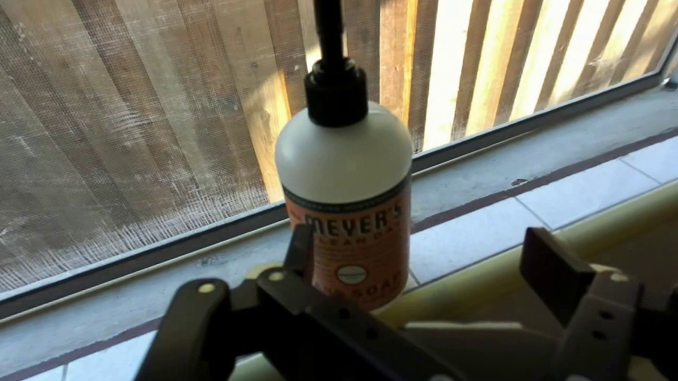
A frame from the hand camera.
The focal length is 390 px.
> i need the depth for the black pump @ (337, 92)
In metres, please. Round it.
About 0.16 m.
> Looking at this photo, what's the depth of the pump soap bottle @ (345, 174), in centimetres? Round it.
About 17 cm.
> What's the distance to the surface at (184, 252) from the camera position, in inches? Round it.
About 14 in.
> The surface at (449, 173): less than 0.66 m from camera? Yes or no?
Yes.
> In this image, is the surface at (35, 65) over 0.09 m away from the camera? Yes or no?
Yes.
